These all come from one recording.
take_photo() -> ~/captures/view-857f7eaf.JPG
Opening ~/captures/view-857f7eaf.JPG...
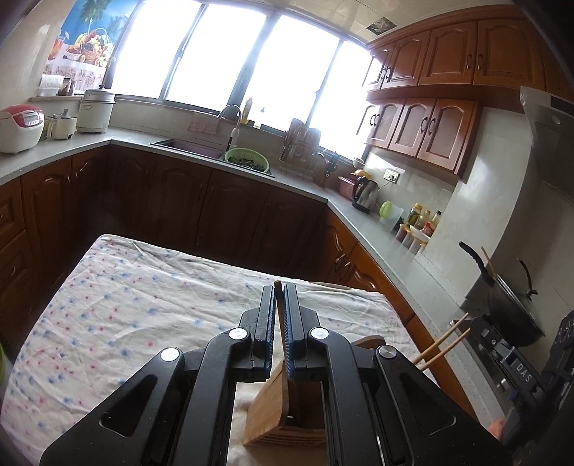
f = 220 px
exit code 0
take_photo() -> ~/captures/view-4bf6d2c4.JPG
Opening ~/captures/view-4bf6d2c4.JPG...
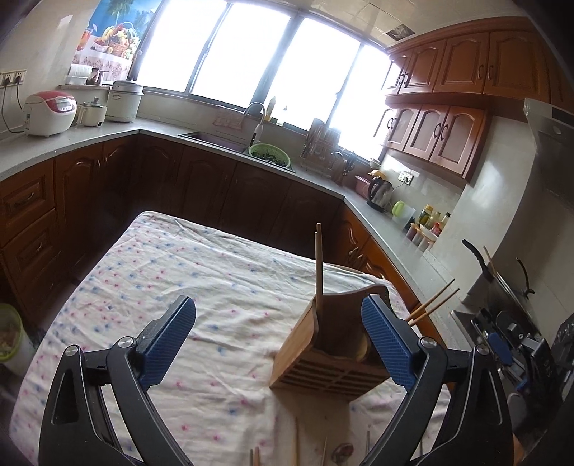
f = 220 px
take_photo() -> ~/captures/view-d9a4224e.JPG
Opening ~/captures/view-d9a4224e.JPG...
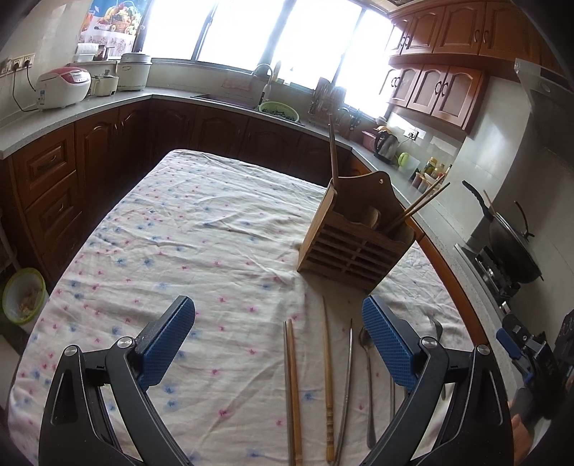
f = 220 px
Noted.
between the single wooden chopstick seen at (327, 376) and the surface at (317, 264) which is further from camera The surface at (317, 264), by depth.
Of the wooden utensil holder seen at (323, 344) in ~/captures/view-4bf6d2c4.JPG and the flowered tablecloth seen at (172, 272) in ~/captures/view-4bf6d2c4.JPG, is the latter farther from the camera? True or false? true
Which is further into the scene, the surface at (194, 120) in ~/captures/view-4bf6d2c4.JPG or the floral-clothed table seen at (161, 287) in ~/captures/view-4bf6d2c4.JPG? The surface at (194, 120) in ~/captures/view-4bf6d2c4.JPG is further away.
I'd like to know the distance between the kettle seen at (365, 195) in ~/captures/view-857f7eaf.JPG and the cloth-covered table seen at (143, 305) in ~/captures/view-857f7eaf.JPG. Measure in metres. 1.44 m or so.
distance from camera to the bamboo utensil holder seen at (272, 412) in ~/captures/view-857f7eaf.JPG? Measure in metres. 0.15 m.
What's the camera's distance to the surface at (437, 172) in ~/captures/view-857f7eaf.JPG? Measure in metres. 0.95 m or so.
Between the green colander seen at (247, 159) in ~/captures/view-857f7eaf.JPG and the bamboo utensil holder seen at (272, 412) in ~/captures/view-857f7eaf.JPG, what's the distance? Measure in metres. Straight line: 1.50 m.
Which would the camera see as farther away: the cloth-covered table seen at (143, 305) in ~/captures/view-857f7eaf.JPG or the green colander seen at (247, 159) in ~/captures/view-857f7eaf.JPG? Farther: the green colander
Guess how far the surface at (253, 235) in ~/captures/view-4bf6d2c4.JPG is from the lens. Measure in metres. The camera is 1.51 m from the surface at (253, 235) in ~/captures/view-4bf6d2c4.JPG.
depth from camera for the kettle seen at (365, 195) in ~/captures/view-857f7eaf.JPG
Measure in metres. I'd estimate 1.41 m.
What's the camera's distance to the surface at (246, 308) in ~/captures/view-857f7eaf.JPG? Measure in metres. Depth: 0.40 m.
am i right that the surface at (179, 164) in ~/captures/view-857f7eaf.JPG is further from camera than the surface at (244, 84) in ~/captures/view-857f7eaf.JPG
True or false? false
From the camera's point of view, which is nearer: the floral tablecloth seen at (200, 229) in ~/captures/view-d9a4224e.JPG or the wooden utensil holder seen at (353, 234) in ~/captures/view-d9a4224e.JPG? Closer: the wooden utensil holder
